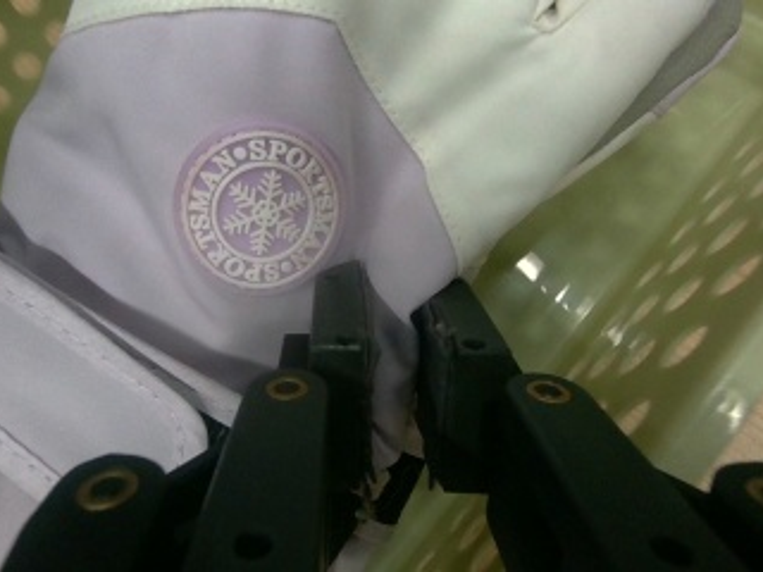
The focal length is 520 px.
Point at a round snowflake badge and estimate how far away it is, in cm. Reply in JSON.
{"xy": [256, 189], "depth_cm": 8.3}
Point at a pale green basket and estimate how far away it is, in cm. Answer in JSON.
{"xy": [723, 287], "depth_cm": 8.6}
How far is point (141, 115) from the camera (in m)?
0.08
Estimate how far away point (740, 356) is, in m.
0.07
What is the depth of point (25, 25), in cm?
16.9
